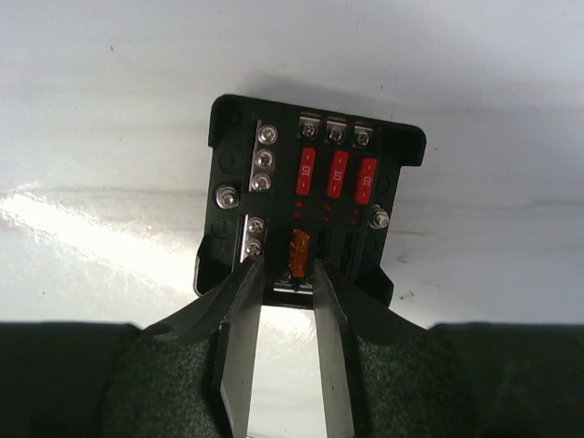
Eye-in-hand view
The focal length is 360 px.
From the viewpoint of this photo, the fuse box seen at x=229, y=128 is 15.1 centimeters away.
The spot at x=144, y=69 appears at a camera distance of 16.0 centimeters.
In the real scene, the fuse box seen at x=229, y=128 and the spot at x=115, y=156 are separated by 5.9 centimeters, point to point.
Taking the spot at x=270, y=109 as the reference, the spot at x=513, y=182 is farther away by 4.4 centimeters.
